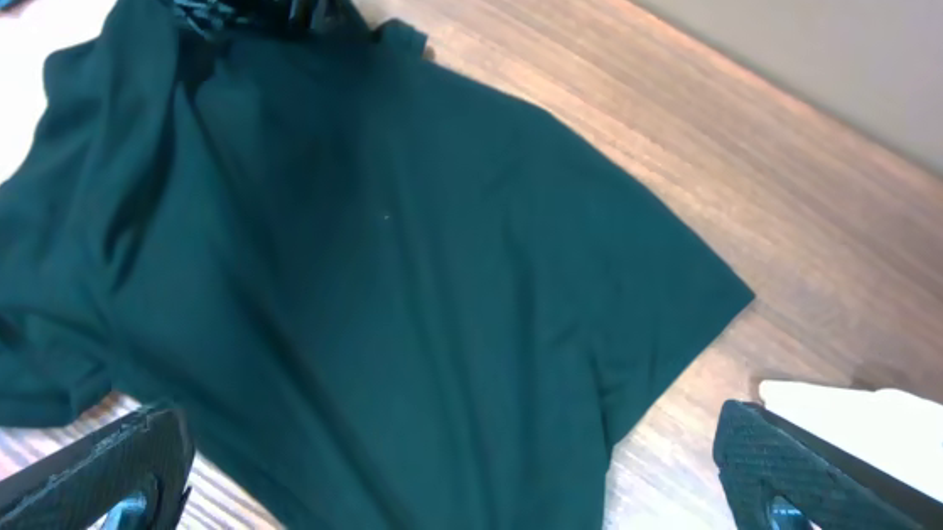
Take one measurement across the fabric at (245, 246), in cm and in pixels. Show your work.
Physical size ≈ 52.6 cm
Endpoints: (15, 174), (671, 382)
Size in the image = √((671 − 15)² + (382 − 174)²) = 688 px
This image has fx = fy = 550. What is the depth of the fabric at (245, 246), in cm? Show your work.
Depth = focal length × physical size / size in the image = 550 × 52.6 / 688 = 42.0 cm
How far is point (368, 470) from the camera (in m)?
0.383
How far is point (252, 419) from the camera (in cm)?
38.1
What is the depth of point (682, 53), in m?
0.552
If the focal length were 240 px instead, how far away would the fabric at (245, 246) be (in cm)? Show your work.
Depth = focal length × physical size / size in the image = 240 × 52.6 / 688 = 18.3 cm
